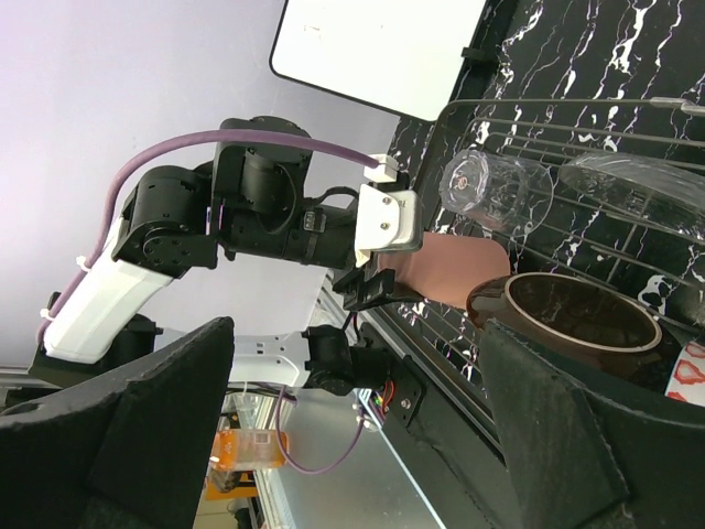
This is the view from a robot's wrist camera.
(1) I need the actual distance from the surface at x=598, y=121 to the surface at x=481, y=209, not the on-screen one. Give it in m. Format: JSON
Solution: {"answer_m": 0.157}
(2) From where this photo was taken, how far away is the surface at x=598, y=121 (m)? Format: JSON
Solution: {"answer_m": 0.440}
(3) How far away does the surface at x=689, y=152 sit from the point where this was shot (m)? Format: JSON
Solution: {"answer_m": 0.362}
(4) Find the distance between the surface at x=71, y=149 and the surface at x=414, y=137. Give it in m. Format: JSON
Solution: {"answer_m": 0.549}
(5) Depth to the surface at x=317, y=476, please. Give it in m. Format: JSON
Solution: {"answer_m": 0.807}
